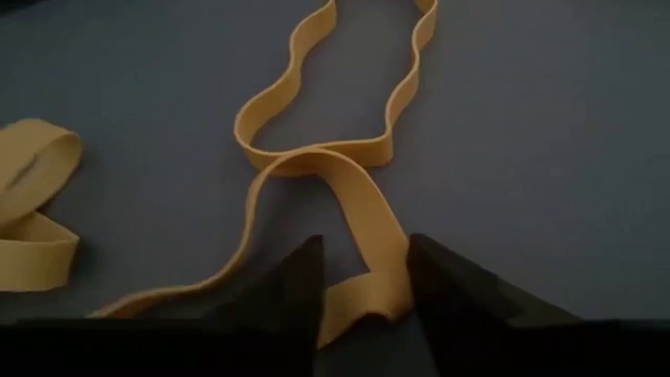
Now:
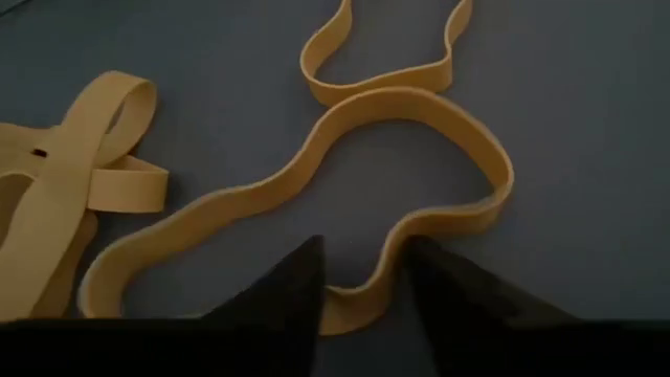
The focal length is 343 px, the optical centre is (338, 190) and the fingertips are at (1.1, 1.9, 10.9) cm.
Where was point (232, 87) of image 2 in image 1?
[165, 146]
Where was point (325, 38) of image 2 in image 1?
[263, 104]
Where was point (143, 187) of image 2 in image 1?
[46, 259]
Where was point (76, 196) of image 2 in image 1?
out of view
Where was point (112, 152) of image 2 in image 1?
[17, 208]
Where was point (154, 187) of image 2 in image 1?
[58, 257]
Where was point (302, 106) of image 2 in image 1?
[235, 173]
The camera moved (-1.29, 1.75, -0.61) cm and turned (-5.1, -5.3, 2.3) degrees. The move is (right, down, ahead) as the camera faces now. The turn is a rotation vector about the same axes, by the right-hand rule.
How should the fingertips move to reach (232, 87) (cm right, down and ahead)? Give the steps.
Same point in image 1: (165, 146)
Lens distortion: small
With the camera's turn undone = (165, 146) rotated by (5.1, 5.3, -2.3) degrees = (199, 123)
Disparity in y = 123 - 87 = 36 px
Pixels from centre = 123 - 190 = -67 px
Depth = (focal length × move down - pixels from centre × move ahead) / disparity = (343 × 1.75 - (-67) × (-0.61)) / 36 = (600.25 - 40.87) / 36 = 559.38 / 36 = 15.5 cm
Right of the camera = (x - centre x) × depth / focal length = (232 - 338) × 15.5 / 343 = -4.8 cm
Down from the camera = (y - centre y) × depth / focal length = (87 - 190) × 15.5 / 343 = -4.7 cm
Offset = (right, down, depth) - fingertips = (-4.8, -4.7, 15.5) - (1.1, 1.9, 10.9) = (-5.9, -6.6, 4.6) cm
Between the fingers? no
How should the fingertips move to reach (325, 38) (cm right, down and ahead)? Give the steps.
Same point in image 1: (263, 104)
Lens distortion: small
With the camera's turn undone = (263, 104) rotated by (5.1, 5.3, -2.3) degrees = (290, 75)
Disparity in y = 75 - 38 = 37 px
Pixels from centre = 75 - 190 = -115 px
Depth = (focal length × move down - pixels from centre × move ahead) / disparity = (343 × 1.75 - (-115) × (-0.61)) / 37 = (600.25 - 70.15) / 37 = 530.1 / 37 = 14.3 cm
Right of the camera = (x - centre x) × depth / focal length = (325 - 338) × 14.3 / 343 = -0.5 cm
Down from the camera = (y - centre y) × depth / focal length = (38 - 190) × 14.3 / 343 = -6.3 cm
Offset = (right, down, depth) - fingertips = (-0.5, -6.3, 14.3) - (1.1, 1.9, 10.9) = (-1.6, -8.2, 3.4) cm
Between the fingers? no
